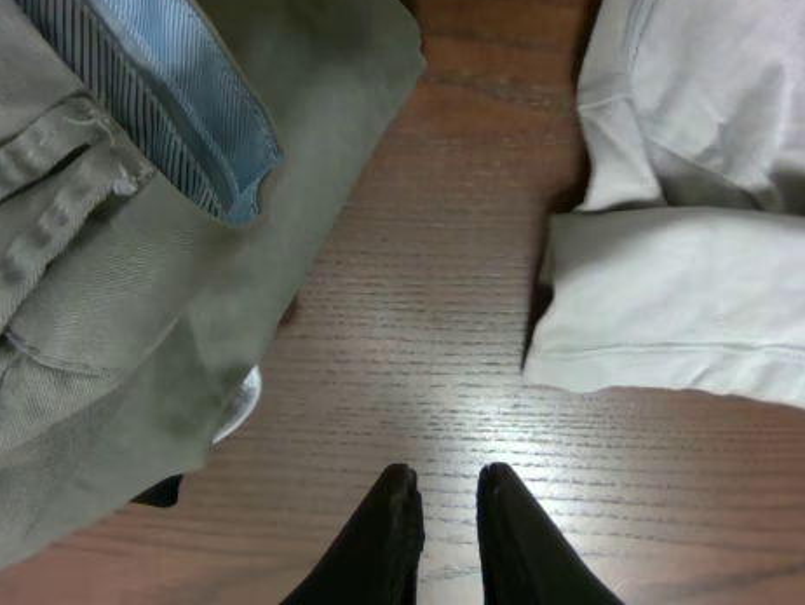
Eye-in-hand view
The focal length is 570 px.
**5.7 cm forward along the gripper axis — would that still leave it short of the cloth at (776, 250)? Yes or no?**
Yes

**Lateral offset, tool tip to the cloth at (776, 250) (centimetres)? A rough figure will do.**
12 cm right

